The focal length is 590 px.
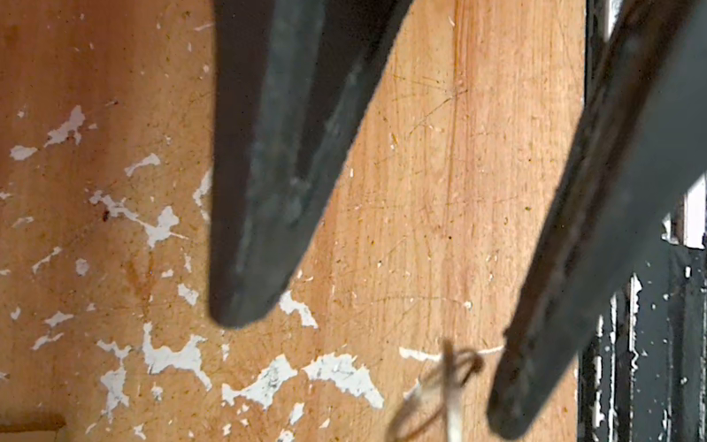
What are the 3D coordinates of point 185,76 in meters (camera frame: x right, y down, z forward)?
(-0.073, -0.062, 0.280)

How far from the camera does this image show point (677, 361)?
29.1 cm

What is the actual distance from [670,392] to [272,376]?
200 millimetres

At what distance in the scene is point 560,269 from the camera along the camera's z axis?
0.064 meters

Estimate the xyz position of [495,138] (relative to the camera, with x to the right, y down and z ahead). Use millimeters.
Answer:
(72, -39, 286)

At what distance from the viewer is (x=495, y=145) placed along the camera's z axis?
0.285 m

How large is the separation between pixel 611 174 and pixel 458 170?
0.750 feet

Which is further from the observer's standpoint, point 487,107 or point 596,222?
point 487,107

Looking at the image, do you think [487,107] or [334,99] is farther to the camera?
[487,107]

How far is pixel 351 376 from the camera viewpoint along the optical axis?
281mm

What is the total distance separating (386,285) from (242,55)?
0.223 m

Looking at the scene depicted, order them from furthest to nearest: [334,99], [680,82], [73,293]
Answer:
[73,293], [334,99], [680,82]

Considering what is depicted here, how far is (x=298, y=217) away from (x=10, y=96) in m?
0.239

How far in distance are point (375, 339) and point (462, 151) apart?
93 mm

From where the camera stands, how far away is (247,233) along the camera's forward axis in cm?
7.3

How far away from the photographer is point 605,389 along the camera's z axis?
28.9 cm

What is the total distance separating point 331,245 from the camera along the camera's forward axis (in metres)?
0.281

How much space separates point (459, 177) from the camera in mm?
284

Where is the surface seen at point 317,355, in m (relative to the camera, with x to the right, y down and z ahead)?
(-0.014, 0.057, 0.280)

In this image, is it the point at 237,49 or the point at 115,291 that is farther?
the point at 115,291

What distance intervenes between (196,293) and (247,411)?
2.11 inches

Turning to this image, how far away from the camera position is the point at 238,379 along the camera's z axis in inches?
10.98

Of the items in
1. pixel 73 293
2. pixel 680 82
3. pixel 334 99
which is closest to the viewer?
pixel 680 82
